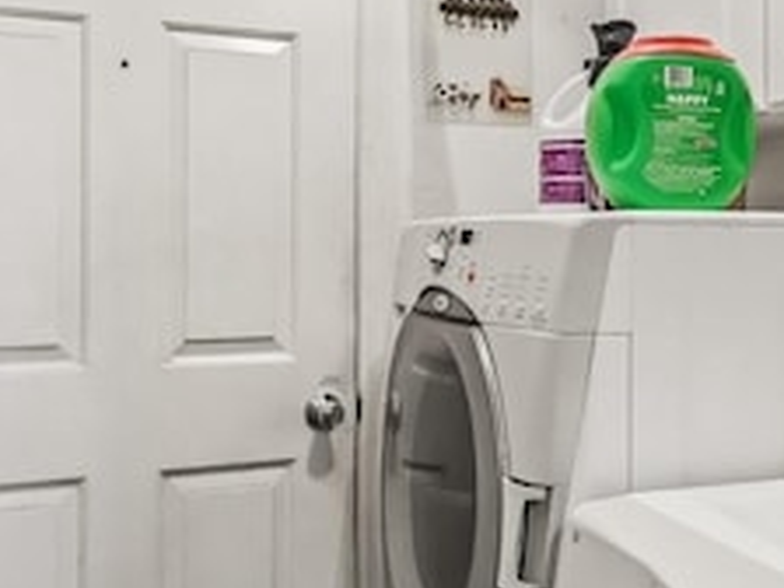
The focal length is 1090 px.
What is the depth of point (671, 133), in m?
1.489
